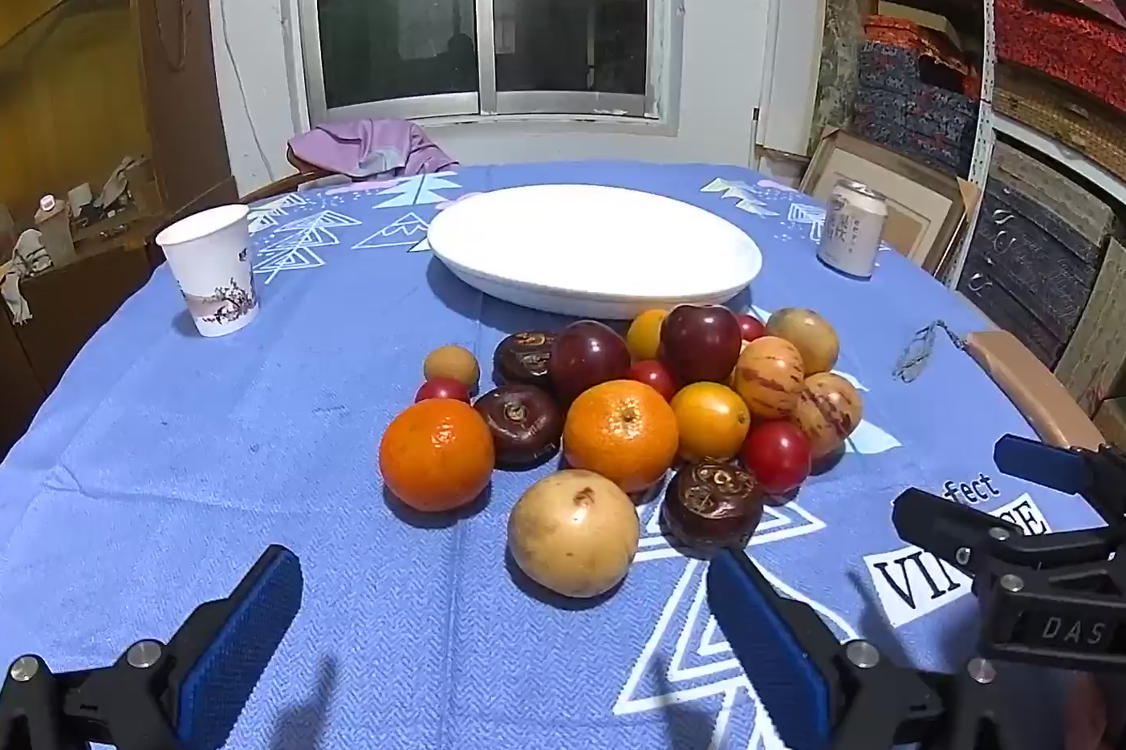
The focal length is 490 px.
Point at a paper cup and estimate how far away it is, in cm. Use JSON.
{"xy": [209, 252], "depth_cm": 28.0}
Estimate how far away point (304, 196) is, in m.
0.591
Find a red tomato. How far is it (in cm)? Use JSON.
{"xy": [775, 454], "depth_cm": 18.9}
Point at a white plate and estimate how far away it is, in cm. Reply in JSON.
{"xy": [597, 252], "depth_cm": 38.8}
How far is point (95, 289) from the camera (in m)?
0.834
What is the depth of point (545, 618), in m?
0.163
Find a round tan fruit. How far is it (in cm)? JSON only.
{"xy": [575, 527], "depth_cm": 15.4}
